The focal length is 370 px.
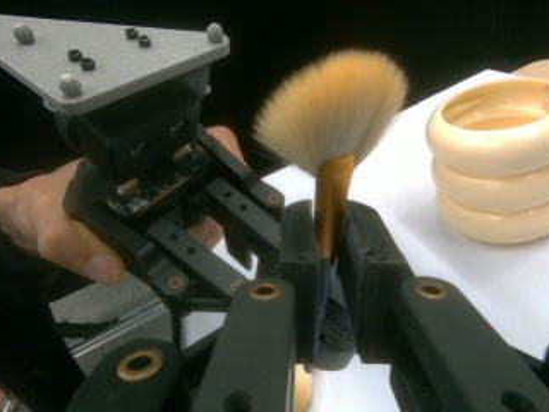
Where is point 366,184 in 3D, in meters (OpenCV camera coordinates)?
(0.102, -0.024, 0.407)

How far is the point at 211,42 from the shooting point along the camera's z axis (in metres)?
0.149

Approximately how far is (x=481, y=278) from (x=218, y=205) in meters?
0.207

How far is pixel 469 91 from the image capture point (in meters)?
0.293

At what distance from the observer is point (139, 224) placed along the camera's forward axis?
0.157 meters

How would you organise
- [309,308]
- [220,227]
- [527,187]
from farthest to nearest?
[527,187] → [220,227] → [309,308]

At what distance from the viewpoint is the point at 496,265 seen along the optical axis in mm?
269

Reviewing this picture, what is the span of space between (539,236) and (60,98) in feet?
1.003

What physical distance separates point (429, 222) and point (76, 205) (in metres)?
0.279

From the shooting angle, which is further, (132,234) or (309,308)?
(132,234)

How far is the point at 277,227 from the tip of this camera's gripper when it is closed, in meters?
0.052

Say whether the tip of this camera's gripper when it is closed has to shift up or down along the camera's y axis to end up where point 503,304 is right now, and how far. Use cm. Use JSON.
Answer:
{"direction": "down", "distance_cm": 6.0}

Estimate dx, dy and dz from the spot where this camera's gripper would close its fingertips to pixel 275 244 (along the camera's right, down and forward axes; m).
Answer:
(-0.013, 0.010, 0.046)

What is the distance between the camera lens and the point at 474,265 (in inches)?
10.88

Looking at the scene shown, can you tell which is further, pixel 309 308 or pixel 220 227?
pixel 220 227

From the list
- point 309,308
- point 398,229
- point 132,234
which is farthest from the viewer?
point 398,229

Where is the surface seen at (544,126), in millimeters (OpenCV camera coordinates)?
(169, -50, 223)

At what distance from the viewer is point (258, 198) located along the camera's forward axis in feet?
0.550

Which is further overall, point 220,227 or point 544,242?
point 544,242

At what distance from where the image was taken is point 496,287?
0.838ft

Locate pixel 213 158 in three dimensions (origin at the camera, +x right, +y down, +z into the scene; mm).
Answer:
(-29, -23, 179)

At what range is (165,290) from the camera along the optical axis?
13.8 cm

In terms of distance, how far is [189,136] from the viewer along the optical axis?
0.174 metres

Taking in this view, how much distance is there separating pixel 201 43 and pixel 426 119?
0.397 meters

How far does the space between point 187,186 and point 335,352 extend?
93mm

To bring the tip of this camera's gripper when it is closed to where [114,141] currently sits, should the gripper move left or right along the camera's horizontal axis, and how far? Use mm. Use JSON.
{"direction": "left", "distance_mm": 73}

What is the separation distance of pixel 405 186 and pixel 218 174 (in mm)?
258
